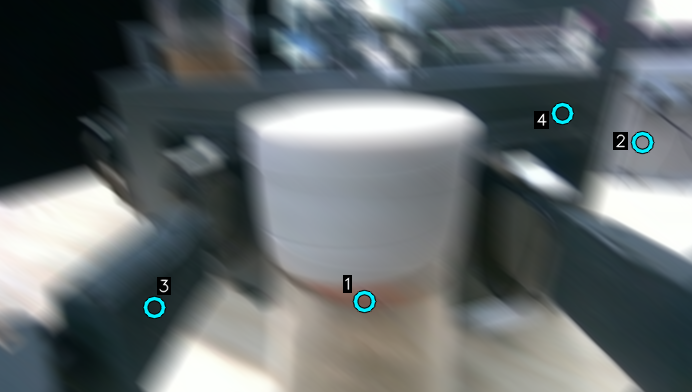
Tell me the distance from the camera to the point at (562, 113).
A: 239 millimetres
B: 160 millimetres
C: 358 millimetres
B
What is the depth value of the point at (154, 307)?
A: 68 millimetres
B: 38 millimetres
A
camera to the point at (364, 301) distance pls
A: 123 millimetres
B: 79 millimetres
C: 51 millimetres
B
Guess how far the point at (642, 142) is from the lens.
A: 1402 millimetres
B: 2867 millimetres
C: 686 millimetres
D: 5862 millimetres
A
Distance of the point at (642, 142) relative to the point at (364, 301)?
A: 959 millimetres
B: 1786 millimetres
B
